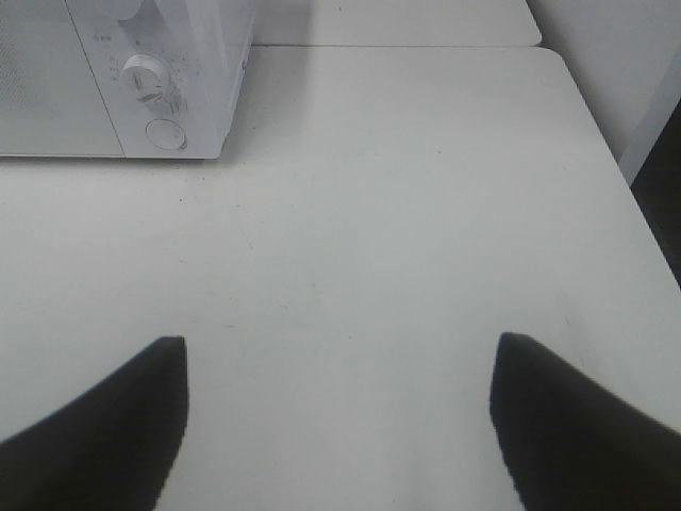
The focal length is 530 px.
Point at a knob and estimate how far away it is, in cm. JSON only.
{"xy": [145, 75], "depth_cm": 43.3}
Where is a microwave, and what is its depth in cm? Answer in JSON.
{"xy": [117, 79], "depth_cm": 45.6}
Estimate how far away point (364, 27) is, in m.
0.726
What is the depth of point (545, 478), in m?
0.097
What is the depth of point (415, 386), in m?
0.385
